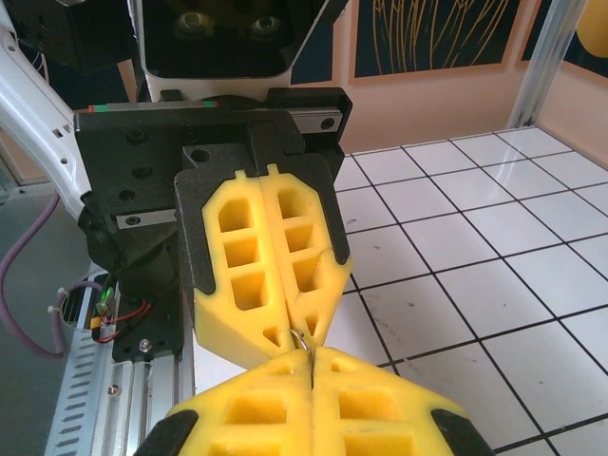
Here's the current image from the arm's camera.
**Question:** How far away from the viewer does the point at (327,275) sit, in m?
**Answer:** 0.118

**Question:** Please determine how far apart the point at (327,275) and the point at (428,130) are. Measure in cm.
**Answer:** 75.1

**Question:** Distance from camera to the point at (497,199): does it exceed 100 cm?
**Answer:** No.

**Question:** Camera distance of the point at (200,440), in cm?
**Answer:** 5.7

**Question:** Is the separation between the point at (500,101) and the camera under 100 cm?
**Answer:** Yes.

